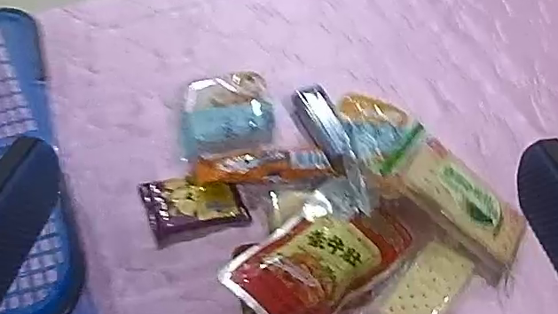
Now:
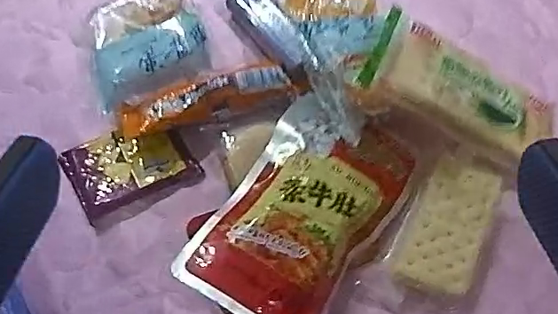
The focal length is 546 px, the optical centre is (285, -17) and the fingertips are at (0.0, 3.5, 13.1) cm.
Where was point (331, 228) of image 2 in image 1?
[338, 271]
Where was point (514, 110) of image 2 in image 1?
[493, 214]
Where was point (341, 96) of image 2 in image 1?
[365, 181]
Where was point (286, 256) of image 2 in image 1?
[301, 283]
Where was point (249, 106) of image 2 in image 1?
[296, 178]
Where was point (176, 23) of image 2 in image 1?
[252, 106]
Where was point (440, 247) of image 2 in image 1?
[416, 303]
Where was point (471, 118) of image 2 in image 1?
[459, 214]
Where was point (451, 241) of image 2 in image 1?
[425, 301]
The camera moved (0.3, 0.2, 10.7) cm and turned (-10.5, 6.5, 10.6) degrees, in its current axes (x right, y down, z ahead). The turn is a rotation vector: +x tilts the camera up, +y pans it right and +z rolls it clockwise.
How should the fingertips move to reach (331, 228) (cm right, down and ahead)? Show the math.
Same point in image 1: (338, 271)
Lens distortion: too large to triangulate
Depth by eye ≈ 24.6 cm
Right of the camera ≈ 2.2 cm
Down from the camera ≈ 11.9 cm
From the fingertips = (right, down, depth) − fingertips = (2.2, 11.9, 24.6) − (0.0, 3.5, 13.1) = (2.2, 8.4, 11.5) cm
Between the fingers? no
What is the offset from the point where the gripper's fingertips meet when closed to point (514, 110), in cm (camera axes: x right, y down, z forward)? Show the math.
Same point in image 1: (493, 214)
Lens distortion: too large to triangulate
Depth by eye ≈ 26.9 cm
Right of the camera ≈ 12.3 cm
Down from the camera ≈ 6.8 cm
From the fingertips = (right, down, depth) − fingertips = (12.3, 6.8, 26.9) − (0.0, 3.5, 13.1) = (12.3, 3.3, 13.8) cm
Between the fingers? no
